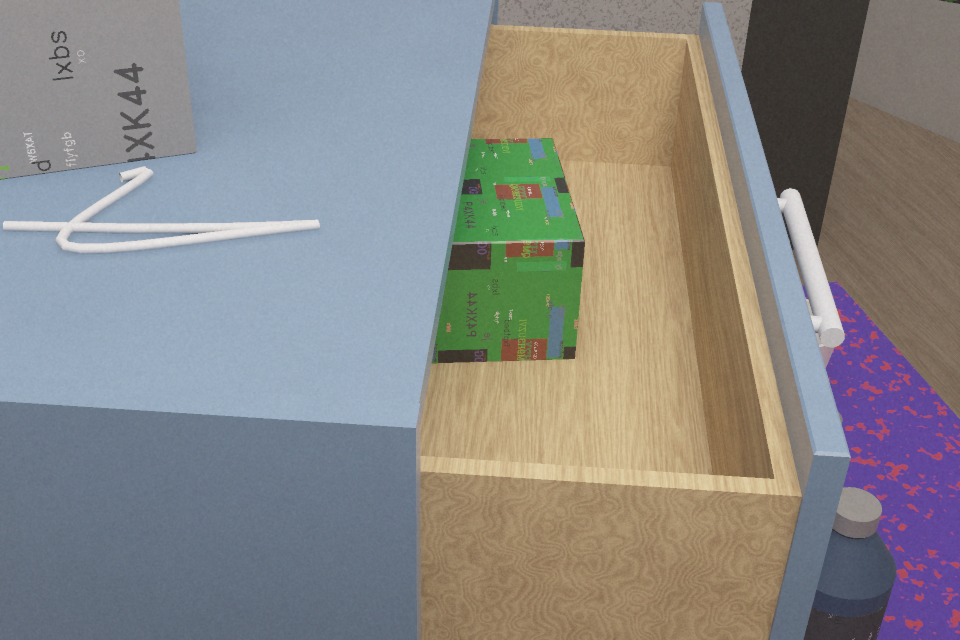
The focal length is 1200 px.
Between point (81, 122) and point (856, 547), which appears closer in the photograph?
point (81, 122)

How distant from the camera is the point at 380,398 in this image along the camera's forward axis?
0.384m

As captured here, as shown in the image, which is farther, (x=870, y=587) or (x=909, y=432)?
(x=909, y=432)

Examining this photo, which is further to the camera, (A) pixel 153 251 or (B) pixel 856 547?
(B) pixel 856 547

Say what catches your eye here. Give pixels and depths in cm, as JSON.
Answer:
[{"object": "box", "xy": [512, 258], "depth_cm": 57.9}]

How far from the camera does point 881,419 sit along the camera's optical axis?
1.019 meters

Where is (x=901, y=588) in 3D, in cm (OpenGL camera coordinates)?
(30.2, -19.2, -85.8)

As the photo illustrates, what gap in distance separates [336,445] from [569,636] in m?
0.133

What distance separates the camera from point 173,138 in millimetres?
516

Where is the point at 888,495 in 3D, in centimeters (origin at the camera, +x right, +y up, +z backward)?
(32.0, -13.7, -94.0)

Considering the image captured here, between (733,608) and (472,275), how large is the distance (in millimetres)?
216

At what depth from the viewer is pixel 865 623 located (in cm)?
72.3

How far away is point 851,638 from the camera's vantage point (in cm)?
72.8

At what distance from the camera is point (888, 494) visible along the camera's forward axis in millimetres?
941

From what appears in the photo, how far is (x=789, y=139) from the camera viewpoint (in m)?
2.882

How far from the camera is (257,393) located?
0.384 metres

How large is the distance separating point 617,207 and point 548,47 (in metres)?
0.111

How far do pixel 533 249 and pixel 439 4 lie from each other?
0.628ft
